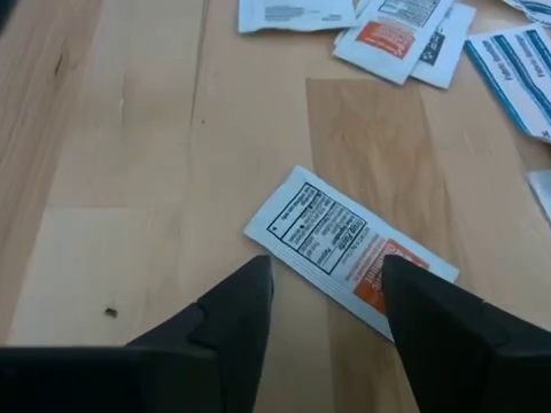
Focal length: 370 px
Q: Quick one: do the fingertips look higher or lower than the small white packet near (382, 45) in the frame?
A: The fingertips are lower in the frame.
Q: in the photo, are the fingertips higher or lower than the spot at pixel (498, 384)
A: The fingertips are higher in the photo.
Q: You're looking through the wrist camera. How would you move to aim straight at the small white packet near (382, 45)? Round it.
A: 3 cm right and 7 cm up to line up with the small white packet near (382, 45).
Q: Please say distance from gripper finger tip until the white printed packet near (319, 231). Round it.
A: Around 2 cm to the white printed packet near (319, 231).
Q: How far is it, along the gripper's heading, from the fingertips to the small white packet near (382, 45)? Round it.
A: 8 cm or so.
